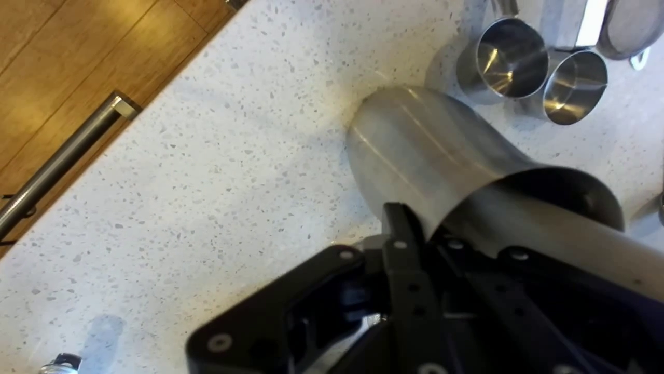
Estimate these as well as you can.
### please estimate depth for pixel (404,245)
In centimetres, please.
12.7 centimetres or so.

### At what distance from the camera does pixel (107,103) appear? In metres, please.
Around 0.298 metres.

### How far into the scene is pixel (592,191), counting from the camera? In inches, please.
It's 6.4 inches away.

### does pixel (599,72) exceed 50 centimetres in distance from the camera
No

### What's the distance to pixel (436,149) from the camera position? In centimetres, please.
The depth is 16.8 centimetres.

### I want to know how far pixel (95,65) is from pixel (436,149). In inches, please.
Around 45.1 inches, point to point.

